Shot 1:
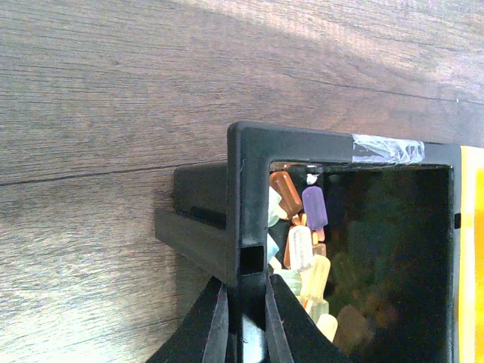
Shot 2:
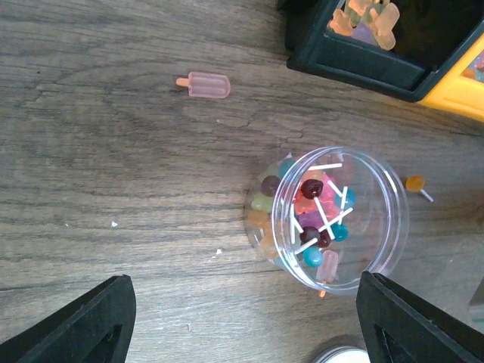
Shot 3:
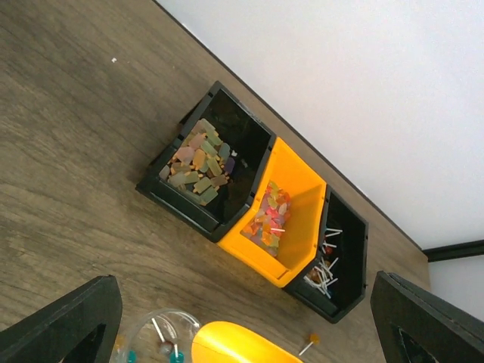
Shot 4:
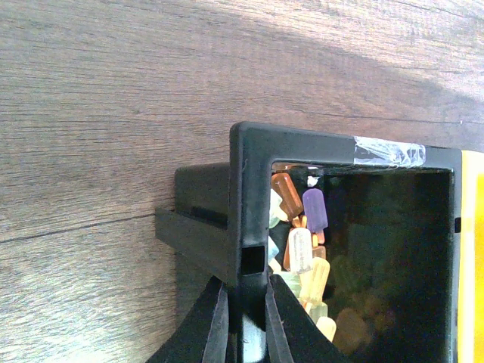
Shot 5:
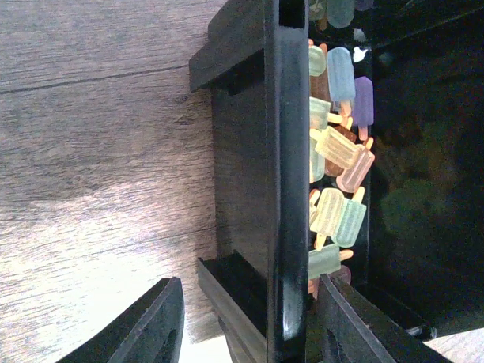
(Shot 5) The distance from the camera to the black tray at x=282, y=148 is 0.076 meters.
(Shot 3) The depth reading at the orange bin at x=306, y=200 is 0.487 meters.
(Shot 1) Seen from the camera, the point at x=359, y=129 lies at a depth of 0.218 meters.
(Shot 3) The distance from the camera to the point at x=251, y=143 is 0.464 meters.
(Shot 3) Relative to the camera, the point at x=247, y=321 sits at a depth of 0.395 meters.
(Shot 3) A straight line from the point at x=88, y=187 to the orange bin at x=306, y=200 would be 0.319 meters long.
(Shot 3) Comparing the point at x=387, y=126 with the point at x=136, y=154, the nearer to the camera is the point at x=136, y=154.
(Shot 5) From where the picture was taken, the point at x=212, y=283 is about 0.128 meters away.
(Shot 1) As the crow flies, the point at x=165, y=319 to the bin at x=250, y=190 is 0.102 meters.
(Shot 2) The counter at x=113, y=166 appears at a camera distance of 0.175 meters.
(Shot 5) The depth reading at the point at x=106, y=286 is 0.136 meters.
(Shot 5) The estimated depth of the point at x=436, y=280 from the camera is 0.149 meters.
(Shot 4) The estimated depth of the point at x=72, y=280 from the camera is 0.122 meters.
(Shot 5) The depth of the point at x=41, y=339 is 0.127 meters.
